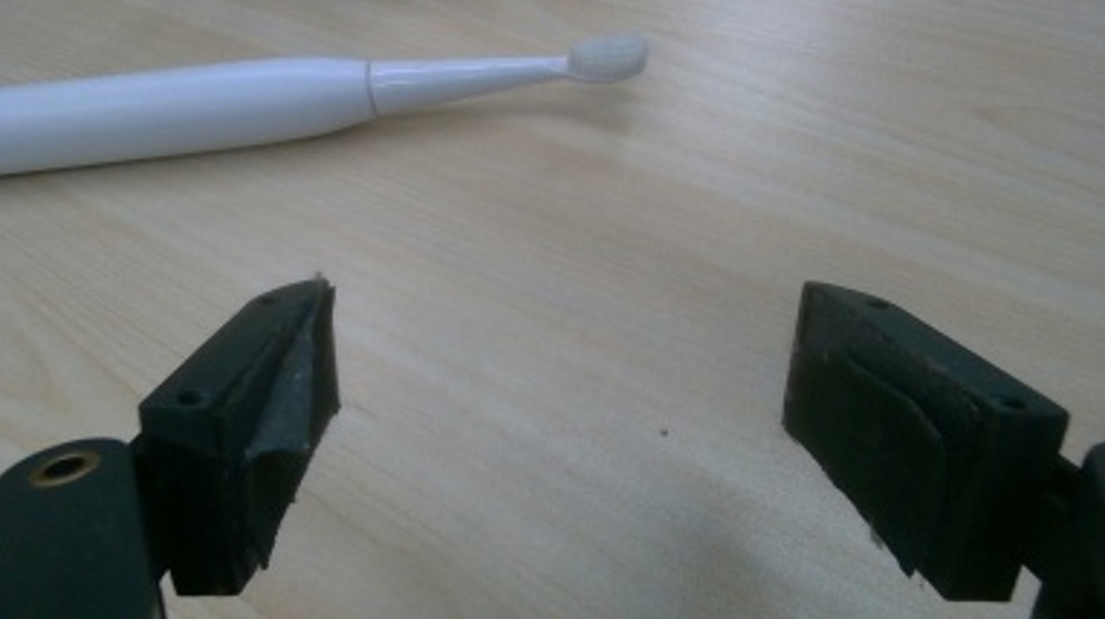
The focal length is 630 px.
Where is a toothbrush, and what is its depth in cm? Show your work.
Pixel: (7, 131)
Opposite edges: (263, 62), (272, 140)
Size in pixels = √((272 - 263)² + (140 - 62)²) = 79 px
Actual size ≈ 2.2 cm
Distance from the camera = focal length × actual size / size in pixels = 630 × 2.2 / 79 = 17.5 cm
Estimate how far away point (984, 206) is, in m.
0.168
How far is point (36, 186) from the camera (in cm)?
19.4
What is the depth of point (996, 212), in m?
0.166
